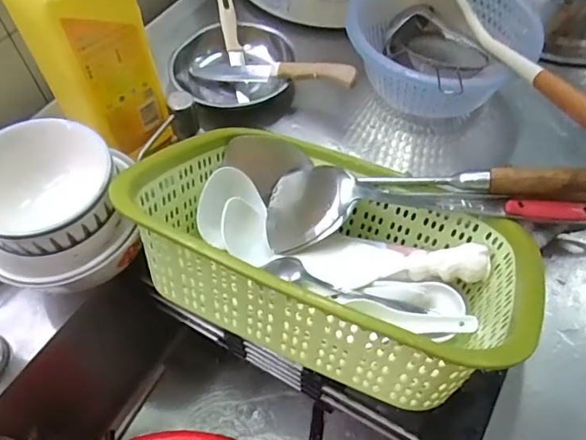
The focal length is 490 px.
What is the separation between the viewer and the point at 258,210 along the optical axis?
1.666ft

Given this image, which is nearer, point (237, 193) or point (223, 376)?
point (237, 193)

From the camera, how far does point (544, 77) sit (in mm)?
453

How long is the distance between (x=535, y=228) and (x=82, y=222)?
0.408 metres

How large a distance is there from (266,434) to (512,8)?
0.579 meters

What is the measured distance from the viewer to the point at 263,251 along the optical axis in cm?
48.9

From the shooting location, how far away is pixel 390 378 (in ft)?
1.111

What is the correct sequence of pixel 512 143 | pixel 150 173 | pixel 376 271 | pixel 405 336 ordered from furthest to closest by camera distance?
1. pixel 512 143
2. pixel 376 271
3. pixel 150 173
4. pixel 405 336

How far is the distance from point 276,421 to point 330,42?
0.497m

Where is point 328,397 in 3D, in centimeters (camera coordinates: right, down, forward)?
(3.3, 16.5, 44.0)

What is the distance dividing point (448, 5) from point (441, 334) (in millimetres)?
391

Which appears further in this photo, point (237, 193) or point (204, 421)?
point (204, 421)

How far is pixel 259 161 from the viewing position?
560mm

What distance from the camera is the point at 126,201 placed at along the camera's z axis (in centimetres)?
36.4

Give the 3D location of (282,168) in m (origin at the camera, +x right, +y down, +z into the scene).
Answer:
(-0.012, -0.057, 0.551)

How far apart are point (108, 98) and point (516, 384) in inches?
17.61

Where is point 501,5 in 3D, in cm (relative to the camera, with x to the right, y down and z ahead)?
(24.9, -25.4, 58.5)

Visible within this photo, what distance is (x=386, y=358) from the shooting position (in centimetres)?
32.5

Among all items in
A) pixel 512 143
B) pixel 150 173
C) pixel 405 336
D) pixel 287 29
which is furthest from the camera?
pixel 287 29

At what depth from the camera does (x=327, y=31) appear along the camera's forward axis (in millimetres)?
665

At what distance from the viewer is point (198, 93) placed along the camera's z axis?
584 millimetres

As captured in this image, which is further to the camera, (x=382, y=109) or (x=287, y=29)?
(x=287, y=29)

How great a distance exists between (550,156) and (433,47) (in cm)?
19.8
